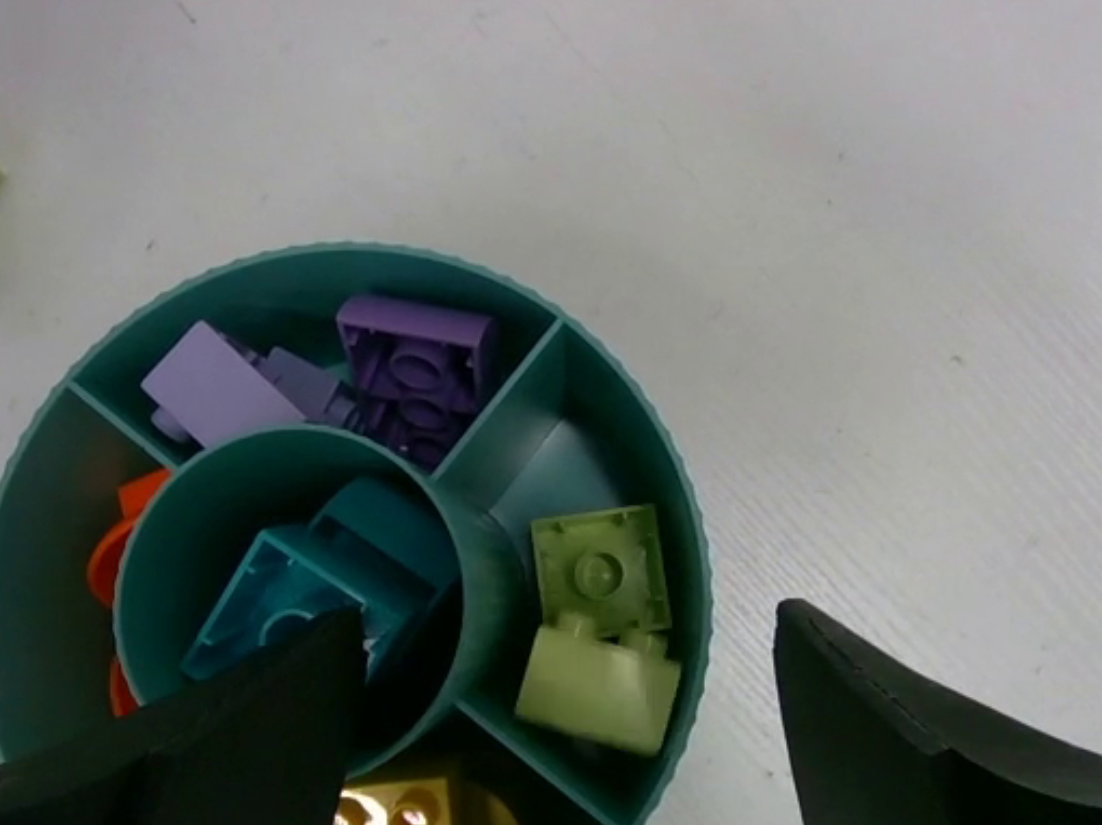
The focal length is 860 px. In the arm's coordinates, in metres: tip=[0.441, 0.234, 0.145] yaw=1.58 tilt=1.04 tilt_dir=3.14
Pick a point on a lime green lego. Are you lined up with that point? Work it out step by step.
Lime green lego: at (601, 571)
Spot straight below the gripper: (573, 629)
Gap right in the image: about 0.006 m
Gap up in the image: about 0.015 m
Image right, in the arm's axes = (cos(yaw), sin(yaw)) = (cos(1.58), sin(1.58)) = (-0.009, 1.000)
Image up, in the arm's axes = (-sin(yaw), cos(yaw)) = (-1.000, -0.009)
Move = gap right * image right + gap up * image up = 0.006 * (-0.009, 1.000) + 0.015 * (-1.000, -0.009) = (-0.015, 0.006) m
Target = tip + move = (0.441, 0.234) + (-0.015, 0.006) = (0.426, 0.240) m
Distance to move = sqrt((-0.015)^2 + 0.006^2) = 0.016 m
Lined up (within 0.02 m)? 0.016 < 0.02, so yes
